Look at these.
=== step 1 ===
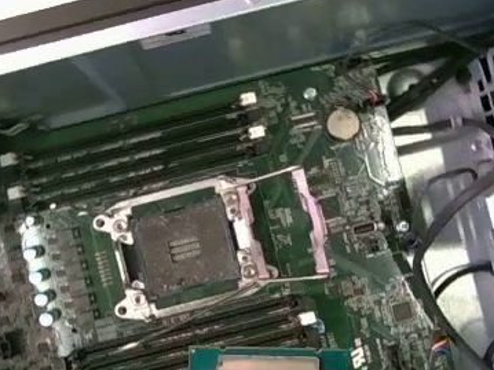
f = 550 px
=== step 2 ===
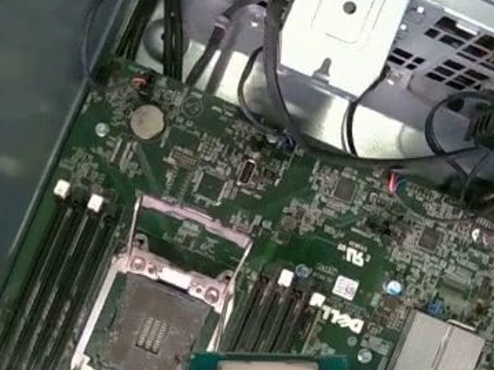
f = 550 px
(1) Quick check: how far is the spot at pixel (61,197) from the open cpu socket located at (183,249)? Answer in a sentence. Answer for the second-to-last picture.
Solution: I get 8.3 centimeters.
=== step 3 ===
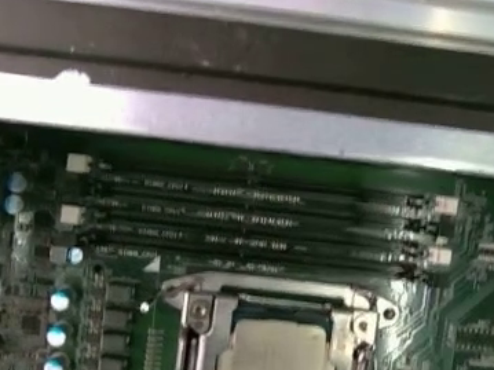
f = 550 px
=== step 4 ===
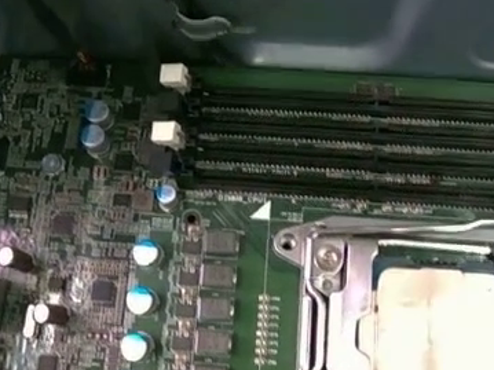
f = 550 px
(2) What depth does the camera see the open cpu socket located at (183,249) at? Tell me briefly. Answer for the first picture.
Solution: Around 33.6 centimeters.
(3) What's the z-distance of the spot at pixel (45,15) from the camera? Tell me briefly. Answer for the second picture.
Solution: Estimated at 23.2 centimeters.
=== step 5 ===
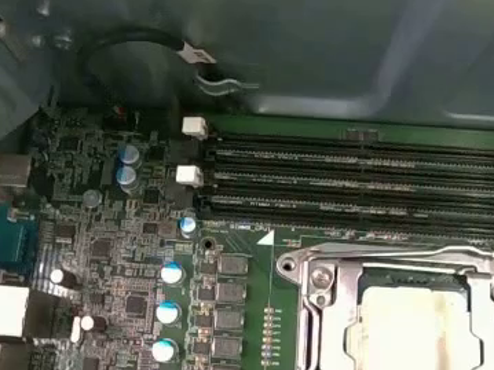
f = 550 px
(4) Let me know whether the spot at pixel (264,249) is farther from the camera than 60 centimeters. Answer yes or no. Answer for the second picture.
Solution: no
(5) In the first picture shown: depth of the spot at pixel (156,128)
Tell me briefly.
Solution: 33.9 centimeters.
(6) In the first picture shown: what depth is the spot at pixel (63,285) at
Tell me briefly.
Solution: Approximately 33.4 centimeters.
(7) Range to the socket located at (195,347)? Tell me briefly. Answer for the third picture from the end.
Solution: Approximately 22.9 centimeters.
